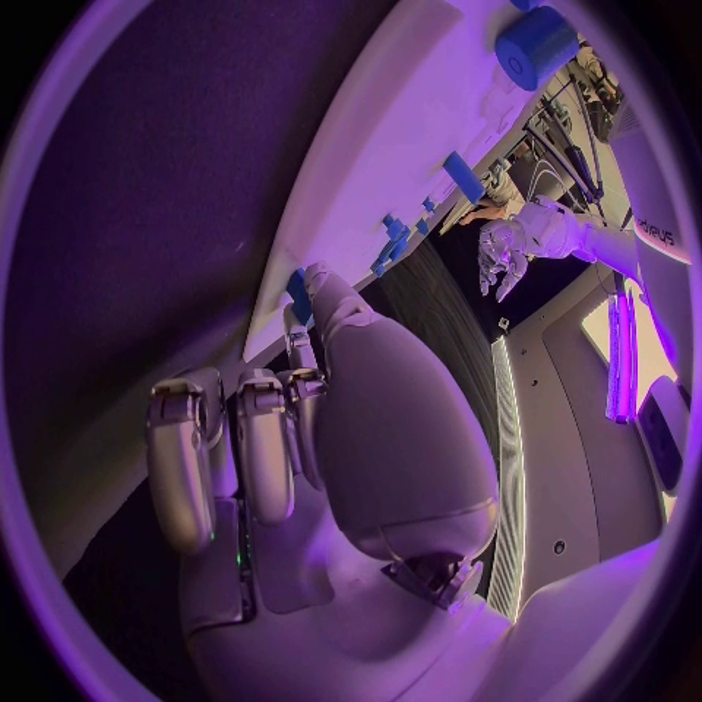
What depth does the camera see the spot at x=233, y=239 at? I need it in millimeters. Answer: I'd estimate 72 mm.
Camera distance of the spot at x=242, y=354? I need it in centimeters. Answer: Its depth is about 17.4 cm.
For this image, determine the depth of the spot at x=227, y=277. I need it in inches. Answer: That's 3.4 in.
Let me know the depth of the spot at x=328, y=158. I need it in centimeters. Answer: Estimated at 6.2 cm.
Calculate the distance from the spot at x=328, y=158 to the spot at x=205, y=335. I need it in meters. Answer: Approximately 0.104 m.
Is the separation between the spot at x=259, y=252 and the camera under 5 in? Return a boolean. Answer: True
